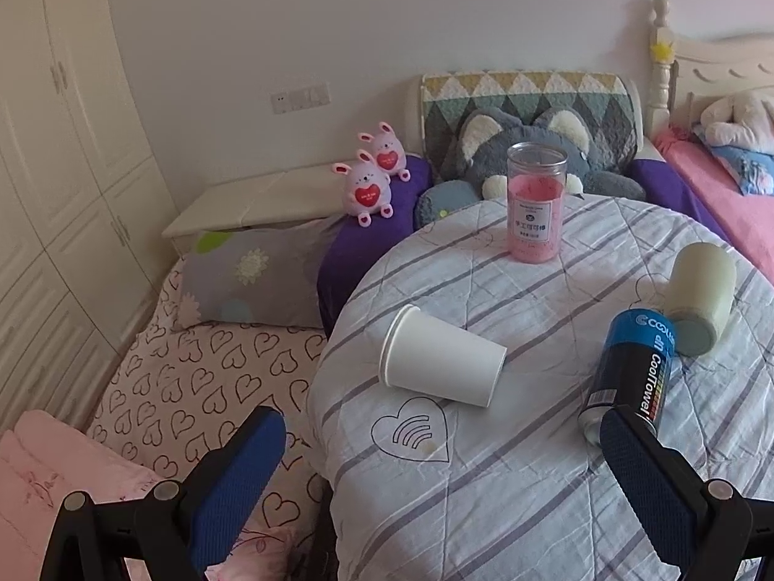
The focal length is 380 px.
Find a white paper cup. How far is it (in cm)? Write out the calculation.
Position in the image: (429, 357)
Edge pixels: (385, 340), (496, 380)
Span in pixels = √((496 − 385)² + (380 − 340)²) = 118 px
True span ≈ 9.3 cm
Distance = focal length × true span / span in pixels = 380 × 9.3 / 118 = 29.9 cm
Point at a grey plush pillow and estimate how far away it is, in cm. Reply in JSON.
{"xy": [247, 275], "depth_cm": 103.2}
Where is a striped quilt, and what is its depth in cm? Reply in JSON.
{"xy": [491, 521], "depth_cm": 23.8}
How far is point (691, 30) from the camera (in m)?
0.84
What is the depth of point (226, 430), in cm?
79.1
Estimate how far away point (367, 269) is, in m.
0.75
